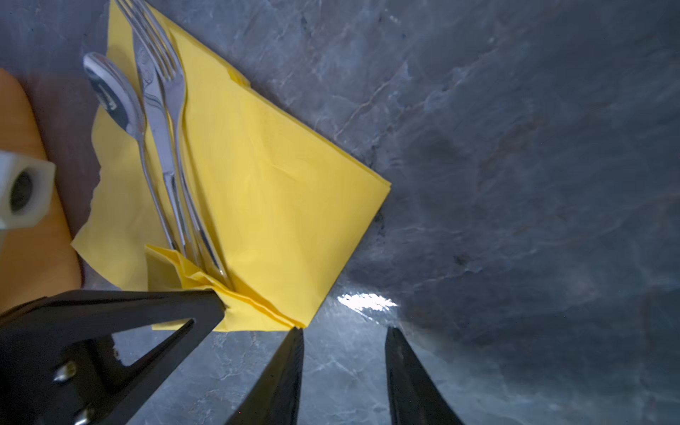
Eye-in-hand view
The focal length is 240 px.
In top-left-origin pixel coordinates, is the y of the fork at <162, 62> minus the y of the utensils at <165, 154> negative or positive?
negative
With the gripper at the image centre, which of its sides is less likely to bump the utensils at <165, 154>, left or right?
right
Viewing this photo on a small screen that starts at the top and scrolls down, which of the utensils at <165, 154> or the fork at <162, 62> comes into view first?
the fork
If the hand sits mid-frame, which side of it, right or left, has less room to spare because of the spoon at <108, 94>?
left
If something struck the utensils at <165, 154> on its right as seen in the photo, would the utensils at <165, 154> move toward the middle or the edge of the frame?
the edge
